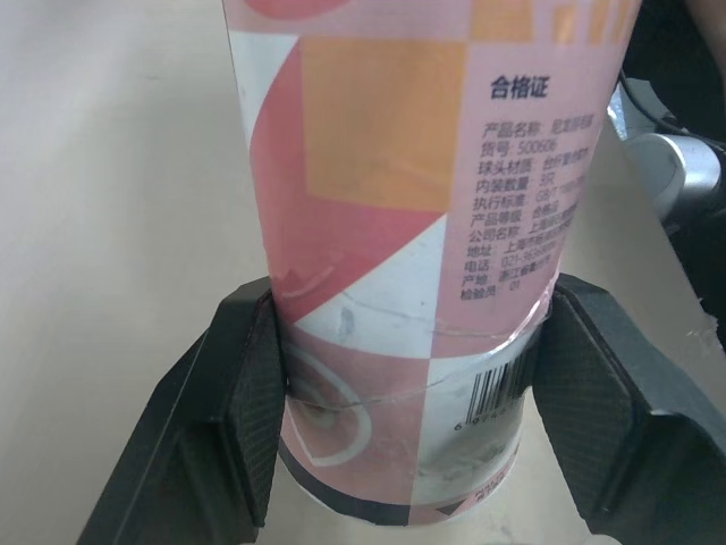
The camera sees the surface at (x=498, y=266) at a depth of 2.4 inches.
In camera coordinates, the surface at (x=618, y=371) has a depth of 2.4 inches.
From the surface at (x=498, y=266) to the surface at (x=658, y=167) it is 13.8 inches.
